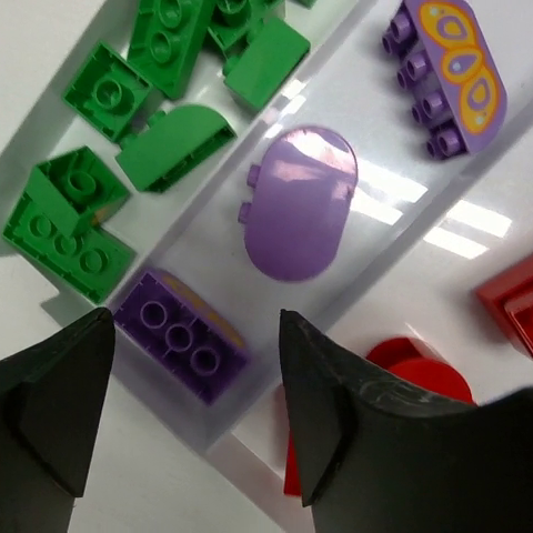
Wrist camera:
Moving from the small purple lego located at (436, 39) to the plain purple lego located at (303, 182), does the horizontal pixel coordinate increase?
[A] no
[B] yes
=> A
After turning this image a quarter turn clockwise, is the small purple lego located at (436, 39) below or above the plain purple lego located at (303, 182)?
[A] above
[B] below
=> B
Treating the picture as a map oriented with south at the top, which is further south: the plain purple lego located at (303, 182) or the small purple lego located at (436, 39)?
[A] the small purple lego
[B] the plain purple lego
=> A
